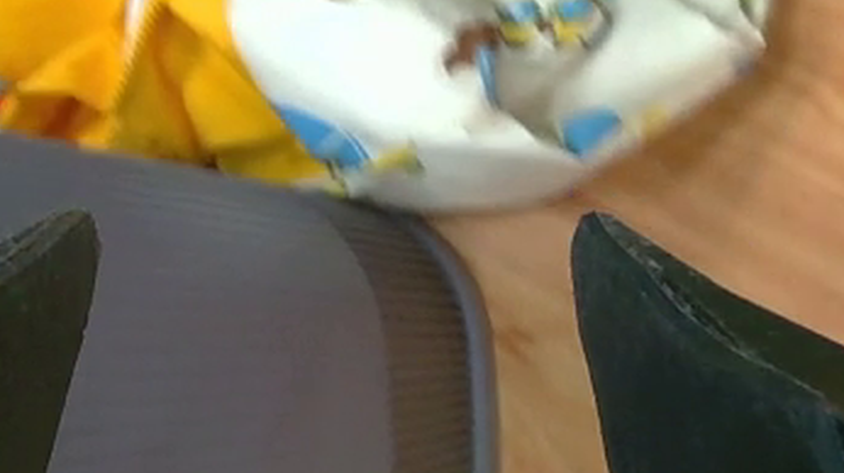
how far left or right do the fingers have to go to be in line with the white patterned cloth at (525, 71) -> To be in line with the white patterned cloth at (525, 71), the fingertips should slide 0.068 meters to the right.
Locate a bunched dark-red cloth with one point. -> No bunched dark-red cloth in view, so I can't say.
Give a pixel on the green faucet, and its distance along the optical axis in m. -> I can't spot any green faucet.
